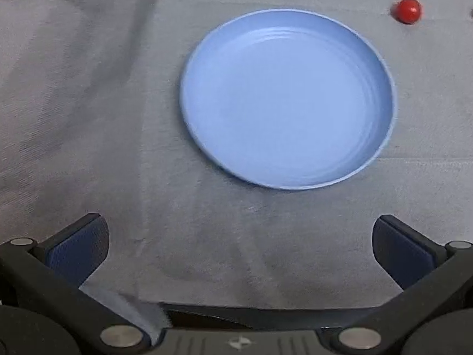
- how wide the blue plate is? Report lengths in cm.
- 19 centimetres.
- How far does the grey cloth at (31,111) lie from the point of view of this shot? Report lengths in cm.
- 24 centimetres.
